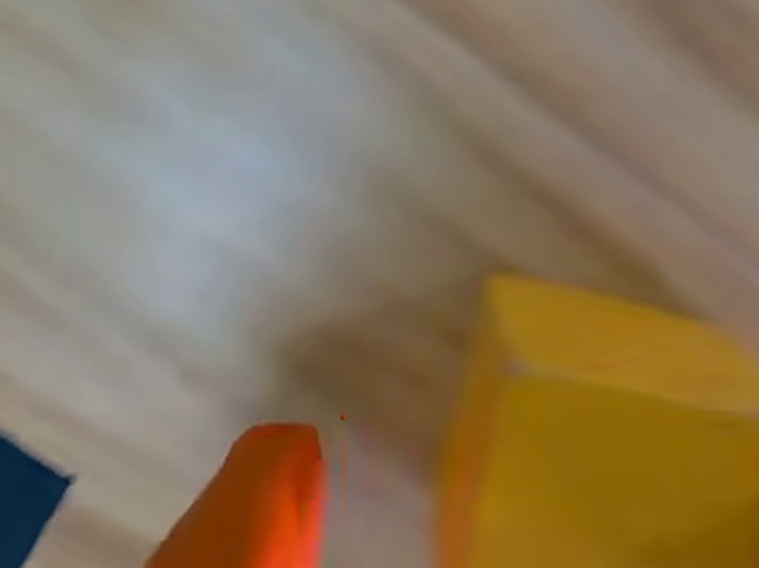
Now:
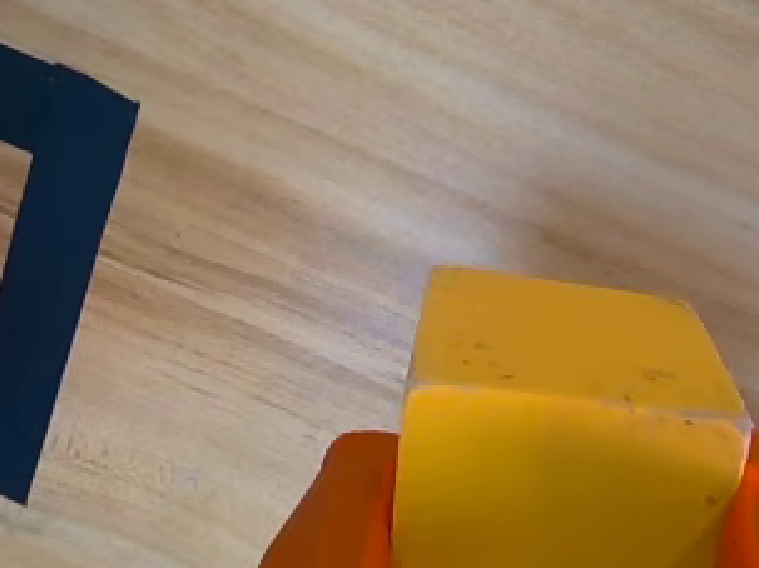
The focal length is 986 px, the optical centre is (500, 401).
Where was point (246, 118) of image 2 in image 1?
hidden
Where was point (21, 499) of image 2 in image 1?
out of view
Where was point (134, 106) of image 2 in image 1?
[64, 480]
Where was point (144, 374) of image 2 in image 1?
out of view
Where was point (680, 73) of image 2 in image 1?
hidden
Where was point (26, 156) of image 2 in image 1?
out of view
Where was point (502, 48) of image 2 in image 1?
hidden
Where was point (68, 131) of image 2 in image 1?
out of view
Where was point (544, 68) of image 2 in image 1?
hidden
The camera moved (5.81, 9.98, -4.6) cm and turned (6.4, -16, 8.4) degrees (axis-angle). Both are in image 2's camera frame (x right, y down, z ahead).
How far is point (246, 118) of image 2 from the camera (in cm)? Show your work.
Same point in image 1: hidden, so can't triangulate
Depth: about 20.7 cm
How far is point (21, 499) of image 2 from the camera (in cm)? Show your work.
Same point in image 1: out of view, so can't triangulate
Depth: about 23.9 cm
